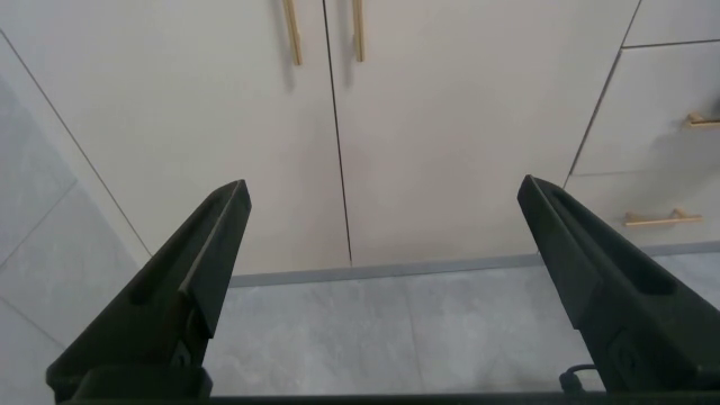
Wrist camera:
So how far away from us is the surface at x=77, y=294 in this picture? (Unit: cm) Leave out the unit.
58.5
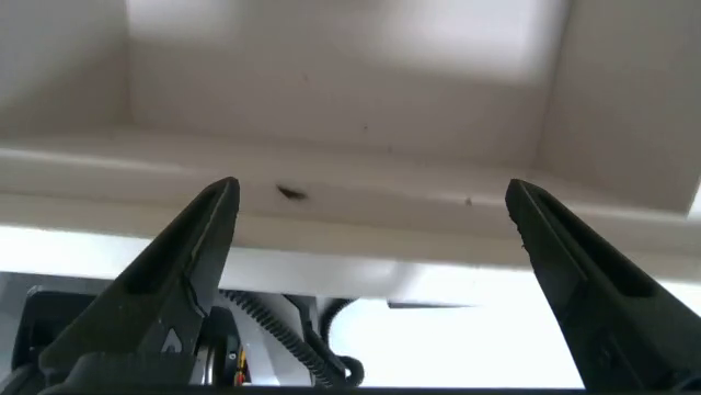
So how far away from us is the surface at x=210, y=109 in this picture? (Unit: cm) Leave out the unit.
27.7
